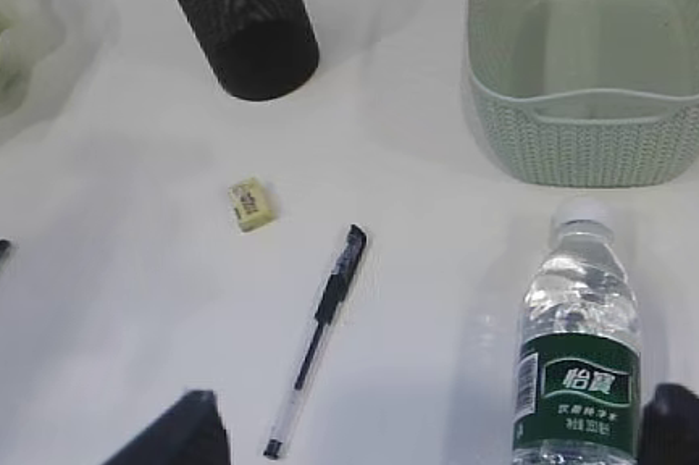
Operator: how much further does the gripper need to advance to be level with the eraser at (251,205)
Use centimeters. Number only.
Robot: 37.8
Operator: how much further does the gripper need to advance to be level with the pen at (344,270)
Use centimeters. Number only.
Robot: 32.9
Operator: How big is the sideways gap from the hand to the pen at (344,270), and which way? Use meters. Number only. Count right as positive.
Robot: -0.045
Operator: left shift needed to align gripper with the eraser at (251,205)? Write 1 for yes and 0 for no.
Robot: 1
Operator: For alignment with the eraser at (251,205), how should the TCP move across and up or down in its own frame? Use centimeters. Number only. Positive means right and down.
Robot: (-10.7, 11.3)
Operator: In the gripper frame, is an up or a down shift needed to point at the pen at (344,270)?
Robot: down
